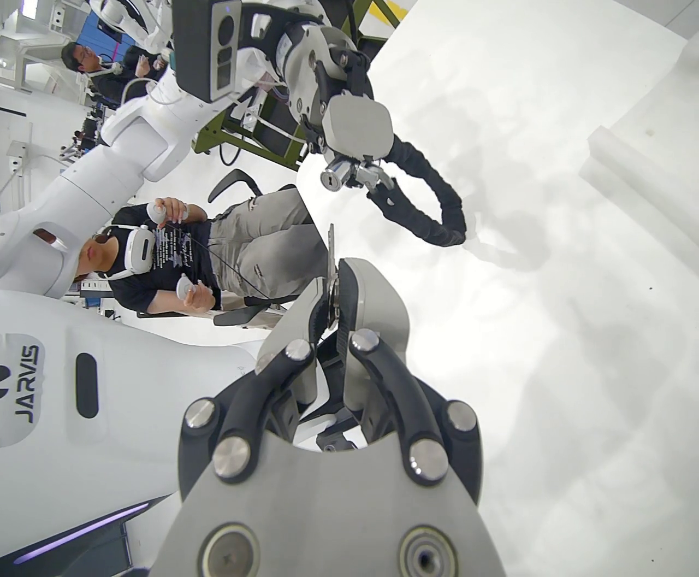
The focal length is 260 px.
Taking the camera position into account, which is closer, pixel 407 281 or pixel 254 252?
pixel 407 281

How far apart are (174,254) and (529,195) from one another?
1028 mm

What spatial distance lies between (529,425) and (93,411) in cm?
52.8

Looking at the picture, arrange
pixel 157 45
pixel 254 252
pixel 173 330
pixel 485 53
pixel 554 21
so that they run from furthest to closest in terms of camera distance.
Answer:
pixel 173 330 > pixel 157 45 > pixel 254 252 > pixel 485 53 > pixel 554 21

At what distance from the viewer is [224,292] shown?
116.8 centimetres

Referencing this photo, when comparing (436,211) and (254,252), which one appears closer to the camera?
(436,211)

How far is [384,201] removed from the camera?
0.22 metres

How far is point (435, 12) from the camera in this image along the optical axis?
1.498 feet

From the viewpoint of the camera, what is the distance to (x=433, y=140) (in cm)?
45.8

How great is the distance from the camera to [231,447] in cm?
5.9

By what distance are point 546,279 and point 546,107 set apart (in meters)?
0.24

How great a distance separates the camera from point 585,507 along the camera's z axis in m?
0.29

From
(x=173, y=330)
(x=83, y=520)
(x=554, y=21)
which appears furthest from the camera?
(x=173, y=330)

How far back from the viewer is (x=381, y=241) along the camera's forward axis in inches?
20.75

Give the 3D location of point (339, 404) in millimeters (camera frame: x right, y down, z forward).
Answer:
(2, 433, 898)

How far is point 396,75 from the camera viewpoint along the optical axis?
20.22 inches

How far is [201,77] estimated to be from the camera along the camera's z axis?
0.590ft

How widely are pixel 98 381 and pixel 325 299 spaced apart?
1.046 feet

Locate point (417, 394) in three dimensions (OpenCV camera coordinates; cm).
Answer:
(2.2, 3.3, 7.3)

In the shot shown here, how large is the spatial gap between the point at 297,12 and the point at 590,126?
14.92 inches

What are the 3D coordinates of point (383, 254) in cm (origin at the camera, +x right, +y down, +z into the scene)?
(8.7, -5.0, 52.2)

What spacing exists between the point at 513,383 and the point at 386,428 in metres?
0.39

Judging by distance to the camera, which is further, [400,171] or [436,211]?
[400,171]
